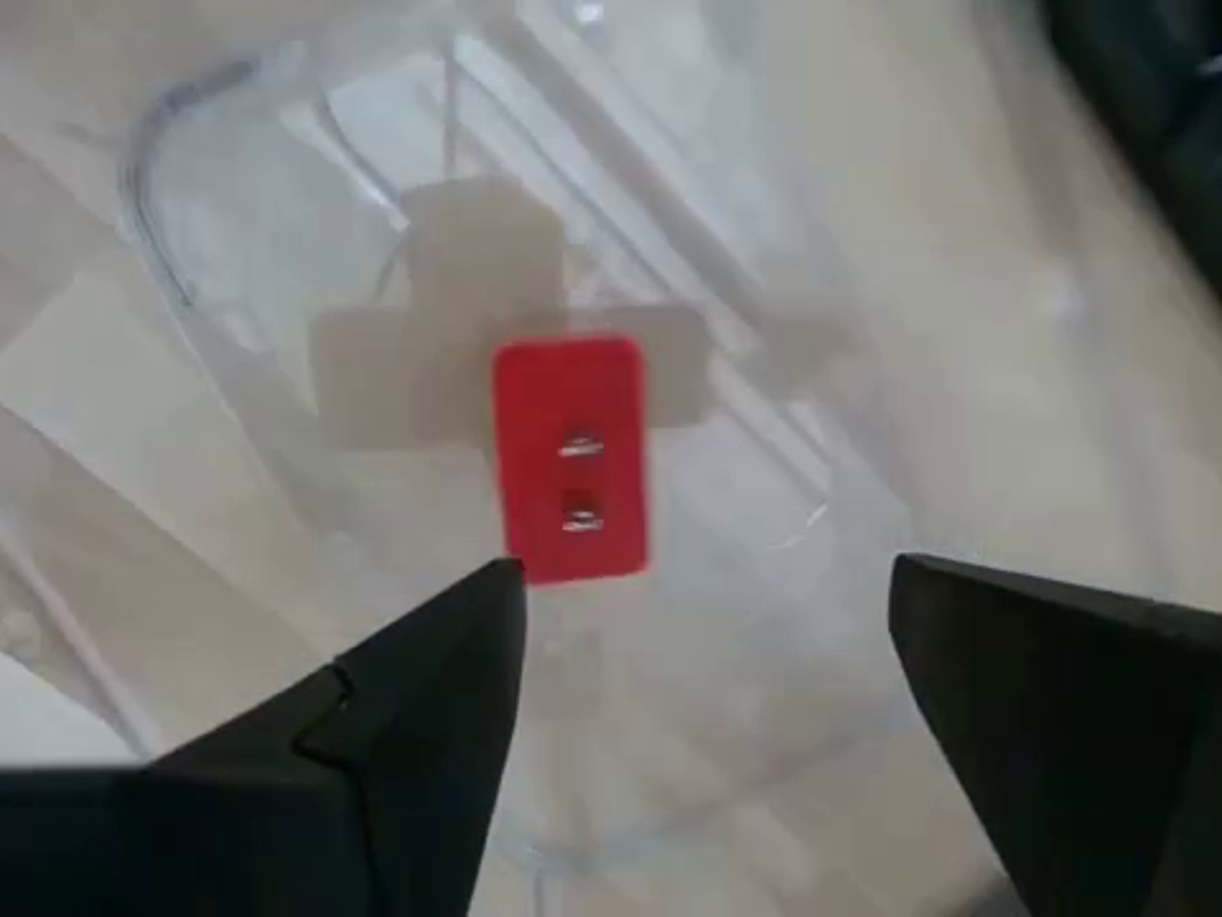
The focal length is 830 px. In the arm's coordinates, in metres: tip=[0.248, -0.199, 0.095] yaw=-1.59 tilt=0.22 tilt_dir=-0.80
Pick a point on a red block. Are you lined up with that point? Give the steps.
Red block: pixel (571, 459)
Spot straight below the gripper: (656, 504)
Gap right in the image ≈ -0.015 m
Gap up in the image ≈ 0.009 m
Image right, in the arm's axes = (cos(yaw), sin(yaw)) = (cos(-1.59), sin(-1.59)) = (-0.019, -1.000)
Image up, in the arm's axes = (-sin(yaw), cos(yaw)) = (1.000, -0.019)
Move = gap right × image right + gap up × image up = -0.015 × (-0.019, -1.000) + 0.009 × (1.000, -0.019) = (0.009, 0.015) m
New position = tip + move = (0.248, -0.199) + (0.009, 0.015) = (0.257, -0.184) m
Distance to move = √(0.009² + 0.015²) = 0.017 m
Lined up (within 0.02 m)? 0.017 < 0.02, so yes
